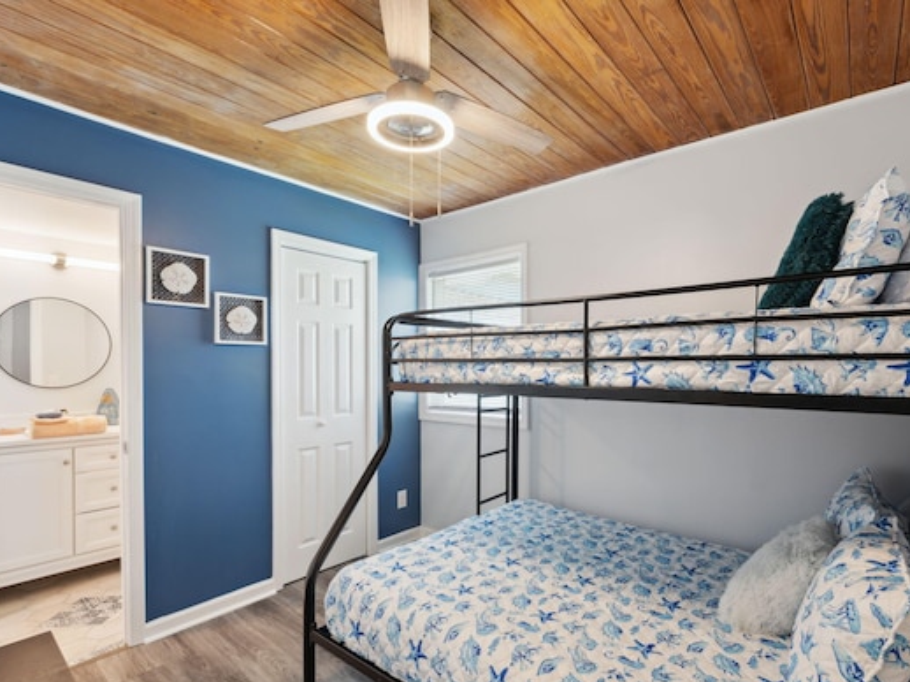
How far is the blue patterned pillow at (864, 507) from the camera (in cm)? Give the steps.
Opposite edges: (826, 518), (879, 488)
Actual size ≈ 20.1 cm
Size in pixels = √((879 − 826)² + (518 − 488)²) = 61 px
Focal length ≈ 480 px
Depth = focal length × actual size / size in pixels = 480 × 20.1 / 61 = 158.2 cm
